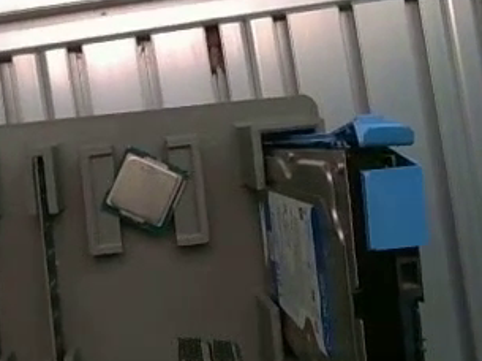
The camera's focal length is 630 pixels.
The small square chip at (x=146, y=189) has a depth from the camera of 33.8 centimeters.
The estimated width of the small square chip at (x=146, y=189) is 3.5 centimeters.
